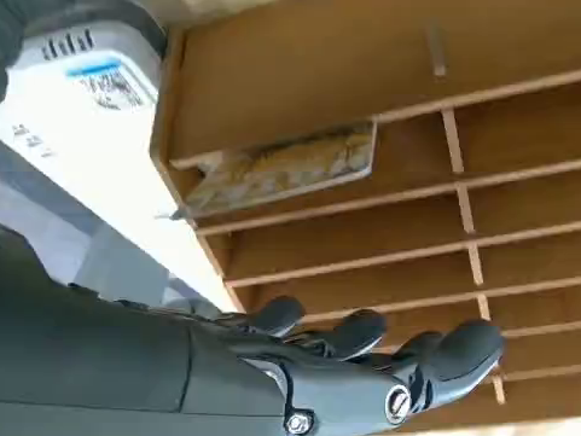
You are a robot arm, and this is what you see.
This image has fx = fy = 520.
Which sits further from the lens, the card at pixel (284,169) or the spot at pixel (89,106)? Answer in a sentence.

Depth comparison of the spot at pixel (89,106) and the card at pixel (284,169): the farther is the spot at pixel (89,106).

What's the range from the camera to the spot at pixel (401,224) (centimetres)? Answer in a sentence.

The spot at pixel (401,224) has a depth from the camera of 19.9 centimeters.

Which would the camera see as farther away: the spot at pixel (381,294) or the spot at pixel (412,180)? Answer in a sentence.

Comparing the spot at pixel (381,294) with the spot at pixel (412,180), the object at greater depth is the spot at pixel (381,294).

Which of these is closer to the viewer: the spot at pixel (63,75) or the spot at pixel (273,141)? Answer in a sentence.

When the spot at pixel (63,75) and the spot at pixel (273,141) are compared by distance to the camera, the closer is the spot at pixel (273,141).

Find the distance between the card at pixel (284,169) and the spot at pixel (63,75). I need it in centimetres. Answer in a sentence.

The real-world distance between the card at pixel (284,169) and the spot at pixel (63,75) is approximately 10.6 centimeters.

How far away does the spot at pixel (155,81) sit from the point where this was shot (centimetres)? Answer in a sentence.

Relative to the camera, the spot at pixel (155,81) sits at a depth of 21.0 centimeters.

